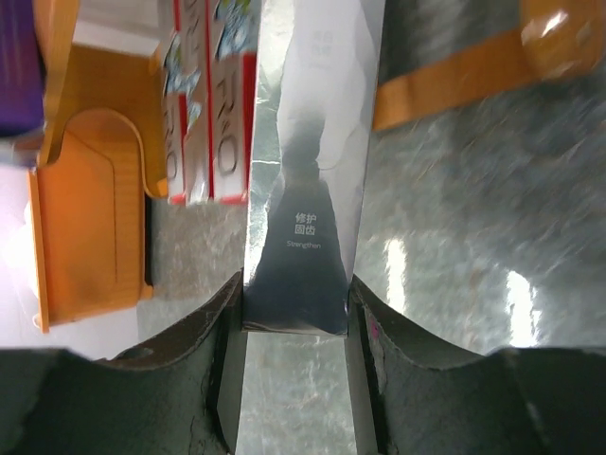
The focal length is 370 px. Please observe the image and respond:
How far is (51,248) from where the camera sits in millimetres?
529

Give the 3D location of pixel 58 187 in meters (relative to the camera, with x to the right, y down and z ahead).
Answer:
(-0.341, -0.058, 0.514)

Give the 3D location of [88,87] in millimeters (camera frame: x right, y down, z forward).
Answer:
(-263, -174, 453)

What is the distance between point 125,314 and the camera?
843mm

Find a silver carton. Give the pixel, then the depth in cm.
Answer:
[311, 142], 11.1 cm

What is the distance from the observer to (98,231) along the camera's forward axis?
56.9 cm

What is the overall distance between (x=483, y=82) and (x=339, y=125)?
87mm

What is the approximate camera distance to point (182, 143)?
29.5 centimetres

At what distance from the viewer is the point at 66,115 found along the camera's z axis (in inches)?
17.26

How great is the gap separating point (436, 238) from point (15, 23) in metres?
0.235

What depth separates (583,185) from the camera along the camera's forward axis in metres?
0.138

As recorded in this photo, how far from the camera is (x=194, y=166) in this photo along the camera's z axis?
10.87 inches

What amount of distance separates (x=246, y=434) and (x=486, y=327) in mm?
316

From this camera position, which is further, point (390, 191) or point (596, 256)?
point (390, 191)

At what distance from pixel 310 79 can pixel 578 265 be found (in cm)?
12.4

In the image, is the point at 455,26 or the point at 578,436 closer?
the point at 578,436

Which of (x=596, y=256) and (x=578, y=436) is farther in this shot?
(x=596, y=256)

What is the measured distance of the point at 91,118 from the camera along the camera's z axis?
51.9 cm
